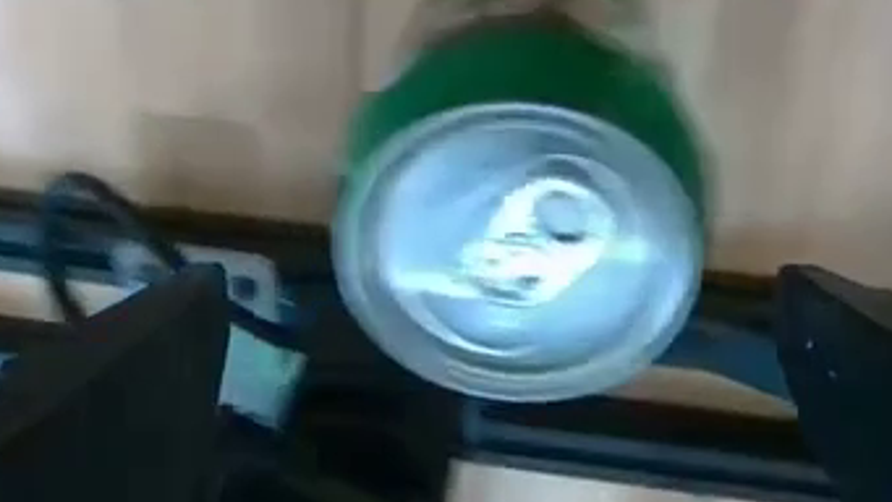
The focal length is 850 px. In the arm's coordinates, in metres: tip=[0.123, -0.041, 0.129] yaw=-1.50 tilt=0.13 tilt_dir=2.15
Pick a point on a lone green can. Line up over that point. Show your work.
Lone green can: at (519, 228)
Going straight down, the gripper lands at: (511, 223)
Offset right in the image ≈ 0.002 m
Offset up in the image ≈ -0.001 m
Image right, in the arm's axes = (cos(yaw), sin(yaw)) = (cos(-1.50), sin(-1.50)) = (0.071, -0.997)
Image up, in the arm's axes = (-sin(yaw), cos(yaw)) = (0.997, 0.071)
Move = offset right × image right + offset up × image up = 0.002 × (0.071, -0.997) + (-0.001) × (0.997, 0.071) = (-0.001, -0.002) m
Goal = tip + move = (0.123, -0.041) + (-0.001, -0.002) = (0.122, -0.043) m
Length of the move = √((-0.001)² + (-0.002)²) = 0.002 m
Lined up before the move (within 0.02 m)? 0.002 < 0.02, so yes
